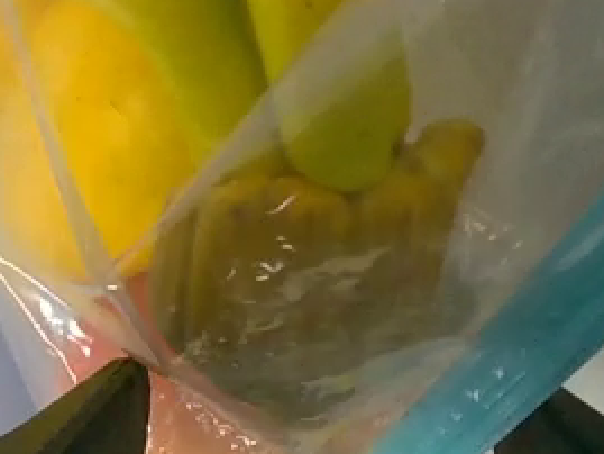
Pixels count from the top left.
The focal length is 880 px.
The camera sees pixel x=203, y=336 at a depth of 0.13 m.
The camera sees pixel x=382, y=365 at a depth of 0.12 m.
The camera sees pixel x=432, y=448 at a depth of 0.12 m.
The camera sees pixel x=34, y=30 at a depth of 0.14 m.
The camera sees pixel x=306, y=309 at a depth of 0.12 m.
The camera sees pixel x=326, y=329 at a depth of 0.12 m.
